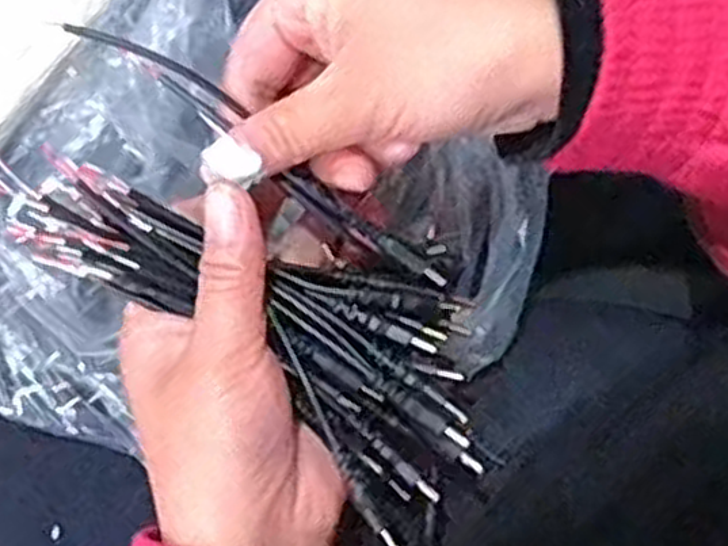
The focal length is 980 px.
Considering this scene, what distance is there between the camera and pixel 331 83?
0.31m

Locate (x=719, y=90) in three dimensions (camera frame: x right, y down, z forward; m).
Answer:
(0.107, -0.055, 0.291)

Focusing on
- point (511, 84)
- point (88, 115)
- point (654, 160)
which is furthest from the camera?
point (88, 115)

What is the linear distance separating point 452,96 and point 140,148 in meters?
0.12

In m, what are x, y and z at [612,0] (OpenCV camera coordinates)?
(0.072, -0.079, 0.281)

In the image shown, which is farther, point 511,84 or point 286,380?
point 286,380

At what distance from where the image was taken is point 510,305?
377 mm

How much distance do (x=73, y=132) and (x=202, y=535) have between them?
152 mm

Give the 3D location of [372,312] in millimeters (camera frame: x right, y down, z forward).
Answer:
(3, 13, 330)

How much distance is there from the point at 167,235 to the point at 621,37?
0.16 metres

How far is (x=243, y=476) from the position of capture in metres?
0.30

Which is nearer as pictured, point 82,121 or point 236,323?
point 236,323

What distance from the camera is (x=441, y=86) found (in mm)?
290

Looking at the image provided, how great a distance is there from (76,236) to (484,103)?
5.41 inches

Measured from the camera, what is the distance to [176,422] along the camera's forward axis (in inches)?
12.03

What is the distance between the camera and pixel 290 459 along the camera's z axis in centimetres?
31.7

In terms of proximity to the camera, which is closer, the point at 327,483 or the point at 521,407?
the point at 327,483

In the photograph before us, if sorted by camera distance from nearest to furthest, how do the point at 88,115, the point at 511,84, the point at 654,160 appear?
the point at 511,84, the point at 654,160, the point at 88,115

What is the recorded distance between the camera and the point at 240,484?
29.8 centimetres

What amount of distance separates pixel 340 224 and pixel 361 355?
4.5 cm

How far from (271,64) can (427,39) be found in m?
0.06

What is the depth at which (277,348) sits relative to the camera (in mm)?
324

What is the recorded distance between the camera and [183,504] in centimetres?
30.4
